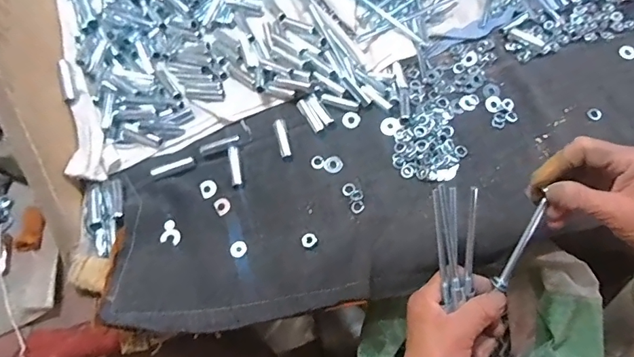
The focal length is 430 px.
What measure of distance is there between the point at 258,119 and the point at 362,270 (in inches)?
7.99

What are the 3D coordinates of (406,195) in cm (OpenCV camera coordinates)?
(9.4, 1.7, 43.9)

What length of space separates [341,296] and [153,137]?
26.2cm

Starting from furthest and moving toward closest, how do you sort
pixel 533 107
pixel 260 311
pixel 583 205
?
pixel 533 107 > pixel 260 311 > pixel 583 205

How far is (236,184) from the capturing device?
46.7 cm

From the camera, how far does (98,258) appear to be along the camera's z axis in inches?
17.86

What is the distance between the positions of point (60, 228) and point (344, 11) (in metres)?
0.38

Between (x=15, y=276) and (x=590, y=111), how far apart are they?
62.2 centimetres

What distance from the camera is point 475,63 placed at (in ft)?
1.58

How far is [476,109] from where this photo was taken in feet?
1.52

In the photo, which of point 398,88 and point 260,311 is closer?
point 260,311

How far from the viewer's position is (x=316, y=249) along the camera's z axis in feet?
1.39

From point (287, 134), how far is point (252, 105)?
0.06 m

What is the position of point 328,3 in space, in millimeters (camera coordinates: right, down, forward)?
(15, -215, 520)

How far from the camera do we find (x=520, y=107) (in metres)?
0.46

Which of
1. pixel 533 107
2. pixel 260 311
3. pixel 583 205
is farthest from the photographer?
pixel 533 107

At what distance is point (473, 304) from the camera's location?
0.34 metres

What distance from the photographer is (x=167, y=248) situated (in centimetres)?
44.7

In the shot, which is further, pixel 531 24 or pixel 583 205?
pixel 531 24

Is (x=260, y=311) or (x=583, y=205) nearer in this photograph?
(x=583, y=205)

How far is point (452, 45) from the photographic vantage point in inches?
19.47

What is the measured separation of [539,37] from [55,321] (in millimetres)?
601

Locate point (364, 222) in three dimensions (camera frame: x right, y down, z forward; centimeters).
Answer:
(4.9, 4.4, 43.1)
